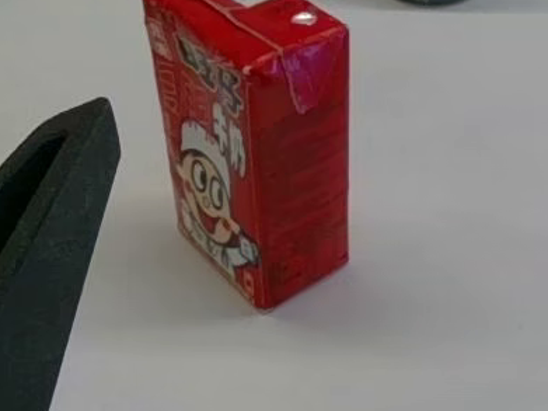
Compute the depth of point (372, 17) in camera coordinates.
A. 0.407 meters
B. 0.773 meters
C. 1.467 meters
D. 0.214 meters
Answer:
A.
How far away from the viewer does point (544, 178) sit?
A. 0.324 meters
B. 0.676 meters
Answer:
A.
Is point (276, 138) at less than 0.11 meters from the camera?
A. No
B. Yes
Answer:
A.
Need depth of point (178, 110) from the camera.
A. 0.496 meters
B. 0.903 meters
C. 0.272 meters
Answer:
C.
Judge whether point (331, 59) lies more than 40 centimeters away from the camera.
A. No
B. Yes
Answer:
A.
